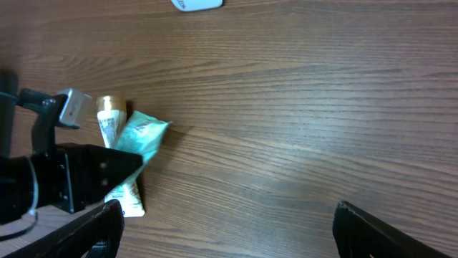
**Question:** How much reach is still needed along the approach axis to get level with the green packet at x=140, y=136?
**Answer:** 24.6 centimetres

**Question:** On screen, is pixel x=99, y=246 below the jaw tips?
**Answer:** Yes

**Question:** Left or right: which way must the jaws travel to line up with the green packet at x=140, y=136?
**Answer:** Left

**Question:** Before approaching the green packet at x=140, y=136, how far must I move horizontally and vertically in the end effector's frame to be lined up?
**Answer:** 13.5 centimetres left; 8.9 centimetres down

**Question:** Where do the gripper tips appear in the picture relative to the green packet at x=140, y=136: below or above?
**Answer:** Below

